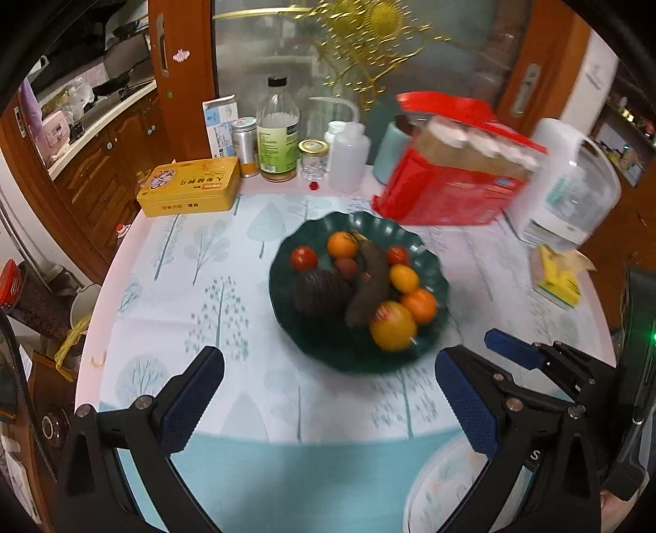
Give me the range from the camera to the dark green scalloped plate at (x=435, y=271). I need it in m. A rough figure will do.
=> 0.34
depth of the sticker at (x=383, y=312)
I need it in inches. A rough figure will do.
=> 10
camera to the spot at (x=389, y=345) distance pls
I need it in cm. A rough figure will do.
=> 26
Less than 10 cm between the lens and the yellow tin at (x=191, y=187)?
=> no
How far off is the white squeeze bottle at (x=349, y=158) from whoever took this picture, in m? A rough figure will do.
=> 0.38
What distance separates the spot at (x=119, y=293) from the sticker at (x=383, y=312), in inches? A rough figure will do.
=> 15
